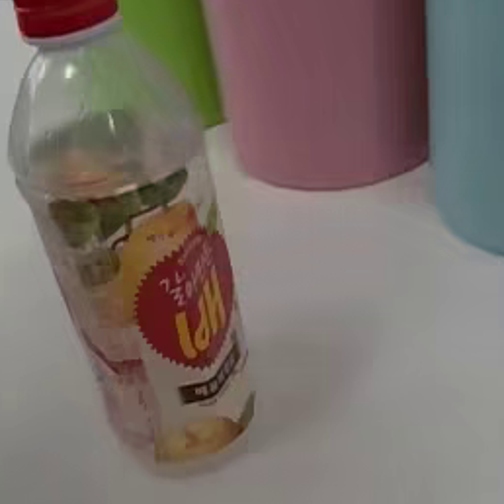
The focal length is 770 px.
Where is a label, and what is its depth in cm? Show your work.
Location: (153, 295)
Opposite edges: (82, 340), (234, 297)
Span in pixels = sqrt((234 - 82)^2 + (340 - 297)^2) = 158 px
Physical span: about 6.2 cm
Distance = focal length * physical span / span in pixels = 770 * 6.2 / 158 = 30.2 cm
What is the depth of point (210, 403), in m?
0.313
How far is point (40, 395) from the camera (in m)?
0.392
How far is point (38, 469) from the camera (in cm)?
35.3
